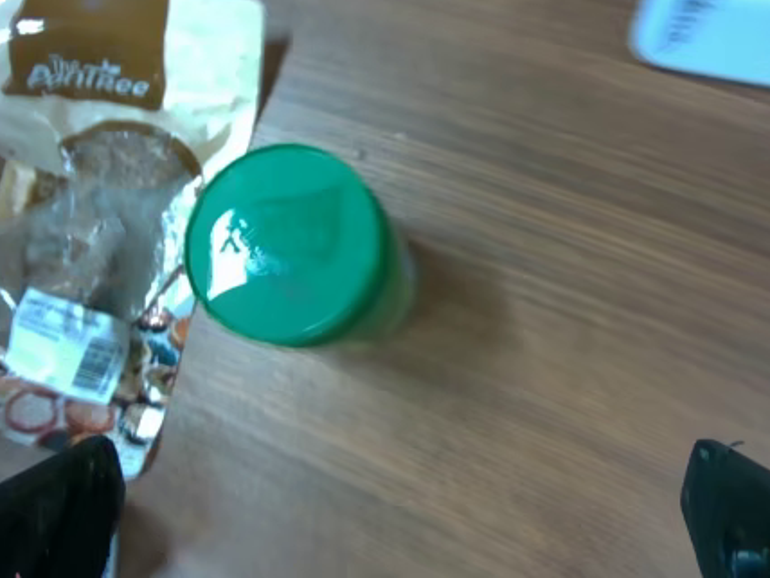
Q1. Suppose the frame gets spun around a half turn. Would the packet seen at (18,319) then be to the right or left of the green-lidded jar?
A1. Right

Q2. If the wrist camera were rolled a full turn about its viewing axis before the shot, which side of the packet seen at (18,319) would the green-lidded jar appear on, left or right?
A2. Right

